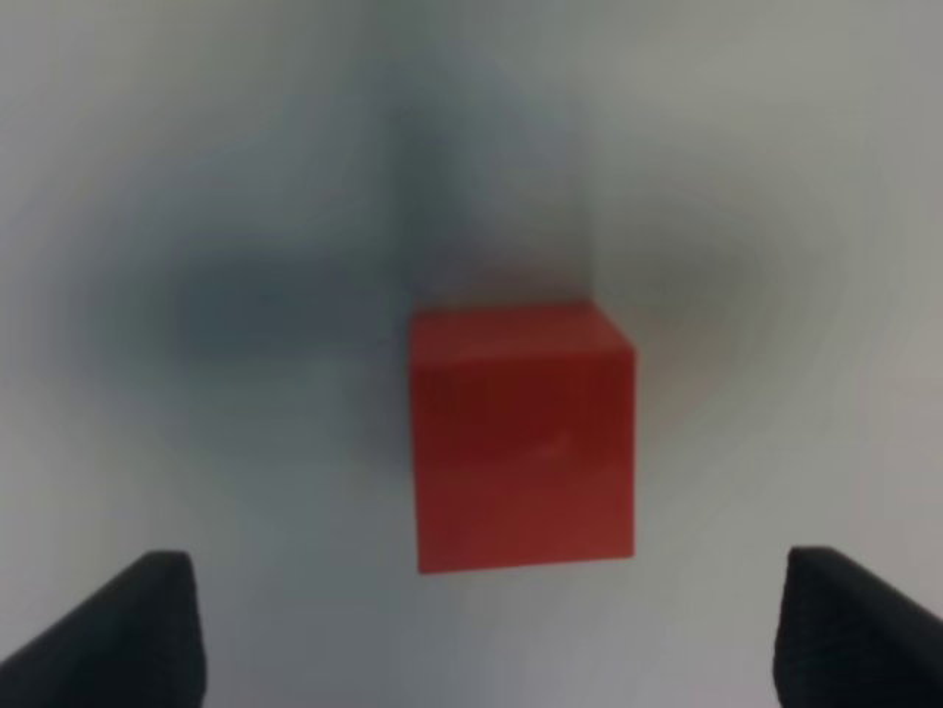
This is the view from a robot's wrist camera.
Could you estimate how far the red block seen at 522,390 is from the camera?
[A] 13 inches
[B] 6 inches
[B] 6 inches
